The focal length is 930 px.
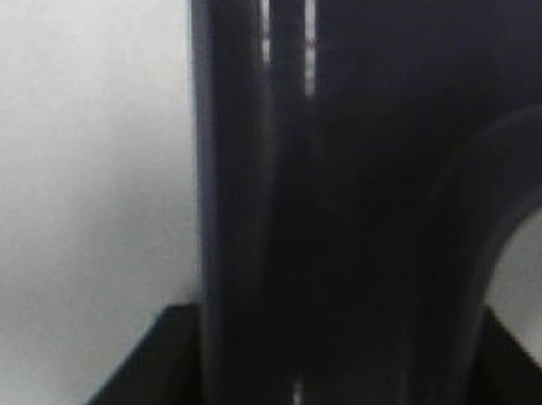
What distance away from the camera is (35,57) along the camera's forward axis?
11.2cm

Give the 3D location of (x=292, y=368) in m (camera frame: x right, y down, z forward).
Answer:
(0.003, 0.021, 0.120)

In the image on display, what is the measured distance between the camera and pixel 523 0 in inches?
4.30

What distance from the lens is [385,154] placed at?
0.114 meters

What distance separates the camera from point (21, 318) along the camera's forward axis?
12.3cm

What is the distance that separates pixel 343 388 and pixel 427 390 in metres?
0.010

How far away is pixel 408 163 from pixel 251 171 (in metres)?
0.019

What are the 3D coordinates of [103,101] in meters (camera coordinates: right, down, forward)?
(-0.020, -0.012, 0.114)

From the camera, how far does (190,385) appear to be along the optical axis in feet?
0.343

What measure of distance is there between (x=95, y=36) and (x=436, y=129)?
0.140 ft

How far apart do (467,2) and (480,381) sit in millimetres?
44

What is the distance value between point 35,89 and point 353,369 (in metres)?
0.052

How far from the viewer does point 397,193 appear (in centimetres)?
11.5

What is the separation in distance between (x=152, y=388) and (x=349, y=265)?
1.25 inches

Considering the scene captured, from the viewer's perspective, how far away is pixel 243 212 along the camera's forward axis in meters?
0.117

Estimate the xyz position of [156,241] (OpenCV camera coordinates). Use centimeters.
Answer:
(-1.4, 0.5, 12.0)

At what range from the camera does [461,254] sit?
0.115 m

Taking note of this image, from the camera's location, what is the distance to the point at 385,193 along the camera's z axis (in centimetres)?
11.5
